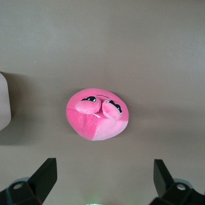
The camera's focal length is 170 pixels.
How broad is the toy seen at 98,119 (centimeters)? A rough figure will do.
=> 19 cm or so.
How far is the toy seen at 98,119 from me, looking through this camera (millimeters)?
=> Estimated at 426 mm.
